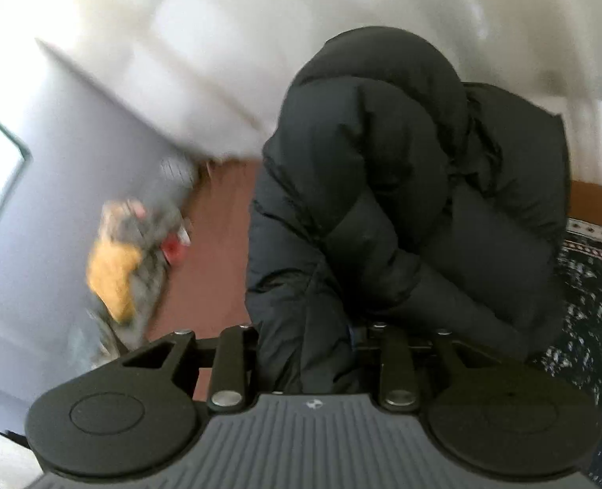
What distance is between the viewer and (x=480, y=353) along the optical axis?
7.0cm

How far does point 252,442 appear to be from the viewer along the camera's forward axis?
0.045m

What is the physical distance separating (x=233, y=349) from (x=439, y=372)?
57 millimetres

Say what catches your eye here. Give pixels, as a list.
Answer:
- reddish-brown floor [216,261]
- black puffer jacket [386,190]

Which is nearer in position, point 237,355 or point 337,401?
point 337,401

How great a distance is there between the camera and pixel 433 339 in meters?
0.080

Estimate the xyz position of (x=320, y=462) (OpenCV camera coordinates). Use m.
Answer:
(0.003, 0.037, 0.040)

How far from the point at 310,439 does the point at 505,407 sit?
4.1 cm

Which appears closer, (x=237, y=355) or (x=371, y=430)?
(x=371, y=430)

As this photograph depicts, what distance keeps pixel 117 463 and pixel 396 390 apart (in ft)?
0.190

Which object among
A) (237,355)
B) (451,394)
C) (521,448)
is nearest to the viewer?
(521,448)

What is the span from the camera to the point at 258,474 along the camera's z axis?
0.038 metres

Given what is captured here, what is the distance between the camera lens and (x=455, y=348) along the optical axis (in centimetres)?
7.5

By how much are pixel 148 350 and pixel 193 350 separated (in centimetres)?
1.4

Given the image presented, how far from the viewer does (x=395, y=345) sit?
0.262ft

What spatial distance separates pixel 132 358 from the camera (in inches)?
2.79

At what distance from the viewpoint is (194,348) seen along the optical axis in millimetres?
85

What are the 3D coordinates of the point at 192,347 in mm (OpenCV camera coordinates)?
(-33, 31, 84)
